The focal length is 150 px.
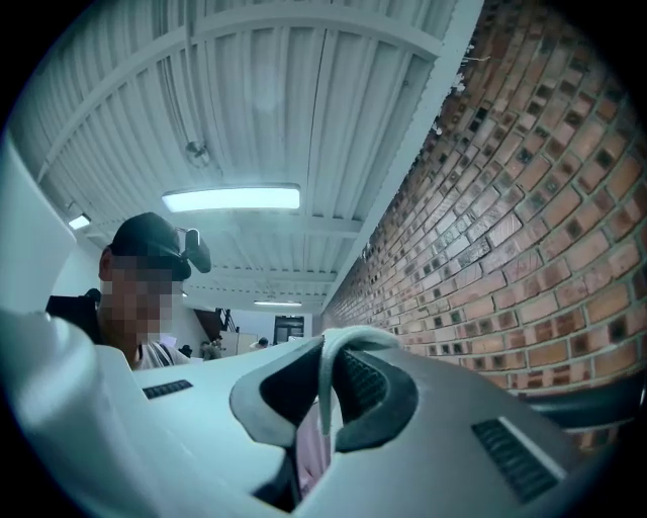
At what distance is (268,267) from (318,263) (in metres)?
0.975

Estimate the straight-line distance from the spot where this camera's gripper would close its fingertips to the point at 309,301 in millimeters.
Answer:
4173

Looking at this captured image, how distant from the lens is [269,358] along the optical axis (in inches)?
2.77

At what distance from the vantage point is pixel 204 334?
5.097 metres

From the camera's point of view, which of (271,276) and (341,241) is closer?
(341,241)

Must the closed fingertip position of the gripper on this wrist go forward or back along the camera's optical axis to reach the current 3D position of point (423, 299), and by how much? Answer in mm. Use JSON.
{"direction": "forward", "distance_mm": 556}

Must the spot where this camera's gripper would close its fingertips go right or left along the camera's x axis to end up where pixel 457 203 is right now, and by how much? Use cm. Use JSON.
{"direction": "right", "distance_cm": 52.4}

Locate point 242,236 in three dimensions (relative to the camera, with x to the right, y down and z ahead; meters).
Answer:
(-1.185, -0.339, 1.957)

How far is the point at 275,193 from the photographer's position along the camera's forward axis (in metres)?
0.961

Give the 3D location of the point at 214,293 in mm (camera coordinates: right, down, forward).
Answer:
(-3302, 981, 3853)

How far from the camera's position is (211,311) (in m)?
4.998

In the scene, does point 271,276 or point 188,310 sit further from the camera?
point 188,310

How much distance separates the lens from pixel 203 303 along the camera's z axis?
3.827m

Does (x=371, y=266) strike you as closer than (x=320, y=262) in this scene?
Yes

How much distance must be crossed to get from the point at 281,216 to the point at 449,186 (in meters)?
1.553

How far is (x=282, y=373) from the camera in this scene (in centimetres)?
6.2

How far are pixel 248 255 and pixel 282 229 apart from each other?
117.4 cm

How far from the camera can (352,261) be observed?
1843 mm

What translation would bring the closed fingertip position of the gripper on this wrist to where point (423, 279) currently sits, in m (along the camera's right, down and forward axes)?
(0.477, 0.041, 0.569)

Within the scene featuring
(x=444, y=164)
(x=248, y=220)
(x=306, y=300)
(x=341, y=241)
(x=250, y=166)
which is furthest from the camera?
(x=306, y=300)

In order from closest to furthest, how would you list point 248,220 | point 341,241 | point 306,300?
1. point 248,220
2. point 341,241
3. point 306,300

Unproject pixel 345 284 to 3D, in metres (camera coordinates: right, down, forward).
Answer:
(0.249, 0.336, 2.087)

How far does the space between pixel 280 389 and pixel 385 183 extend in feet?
4.190

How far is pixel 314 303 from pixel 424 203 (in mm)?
3843

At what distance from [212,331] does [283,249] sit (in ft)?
18.649

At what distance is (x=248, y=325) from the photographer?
568.4 centimetres

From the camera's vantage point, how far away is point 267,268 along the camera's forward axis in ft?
9.198
